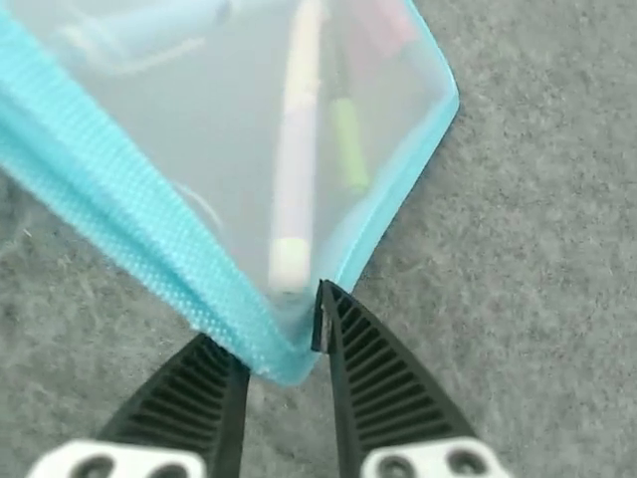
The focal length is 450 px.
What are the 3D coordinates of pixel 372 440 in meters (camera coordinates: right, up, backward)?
(0.008, -0.037, -0.083)

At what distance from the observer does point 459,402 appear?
22.5 centimetres

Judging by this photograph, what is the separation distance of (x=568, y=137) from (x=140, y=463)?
279 mm

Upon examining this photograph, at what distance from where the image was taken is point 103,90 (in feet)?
0.549

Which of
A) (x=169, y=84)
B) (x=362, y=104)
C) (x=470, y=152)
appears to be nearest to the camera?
(x=169, y=84)

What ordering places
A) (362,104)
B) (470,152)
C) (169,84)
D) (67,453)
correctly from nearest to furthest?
(67,453) < (169,84) < (362,104) < (470,152)

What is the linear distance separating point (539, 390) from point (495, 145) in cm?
13.6

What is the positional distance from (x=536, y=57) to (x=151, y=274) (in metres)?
0.266

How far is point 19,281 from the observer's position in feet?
0.565

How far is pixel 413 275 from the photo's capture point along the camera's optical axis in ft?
0.739

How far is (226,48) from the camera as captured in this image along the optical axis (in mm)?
183

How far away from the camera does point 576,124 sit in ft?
0.889

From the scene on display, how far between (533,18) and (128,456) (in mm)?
307

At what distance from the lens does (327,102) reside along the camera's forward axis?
199 mm

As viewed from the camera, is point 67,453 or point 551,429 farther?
point 551,429

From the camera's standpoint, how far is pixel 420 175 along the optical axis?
9.16 inches

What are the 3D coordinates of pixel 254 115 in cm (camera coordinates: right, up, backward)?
(-3.0, 5.1, -18.4)

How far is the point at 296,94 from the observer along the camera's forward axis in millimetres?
193

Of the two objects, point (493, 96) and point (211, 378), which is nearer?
point (211, 378)

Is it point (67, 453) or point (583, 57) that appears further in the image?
point (583, 57)

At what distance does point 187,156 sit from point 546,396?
219mm

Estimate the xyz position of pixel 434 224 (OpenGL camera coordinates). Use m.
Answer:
(0.055, 0.008, -0.232)

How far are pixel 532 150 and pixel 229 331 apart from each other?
222mm
